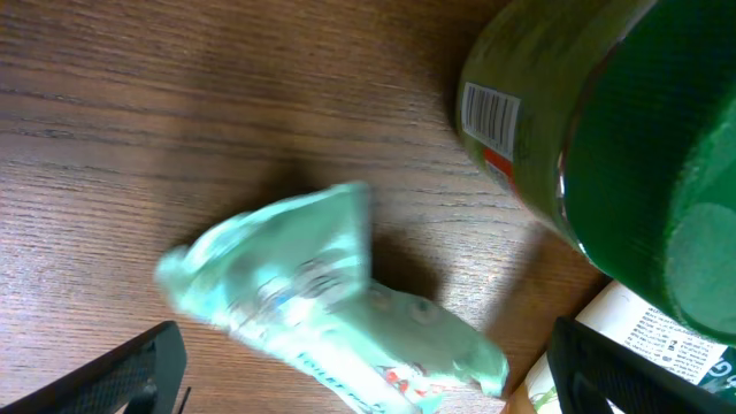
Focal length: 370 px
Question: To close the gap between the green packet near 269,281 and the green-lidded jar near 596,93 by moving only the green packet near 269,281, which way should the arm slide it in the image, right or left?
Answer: right

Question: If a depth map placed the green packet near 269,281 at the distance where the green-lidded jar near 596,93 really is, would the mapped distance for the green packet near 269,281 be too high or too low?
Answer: too low

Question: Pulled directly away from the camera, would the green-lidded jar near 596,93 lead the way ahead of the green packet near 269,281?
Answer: no

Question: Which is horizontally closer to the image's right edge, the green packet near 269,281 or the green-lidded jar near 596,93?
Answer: the green-lidded jar

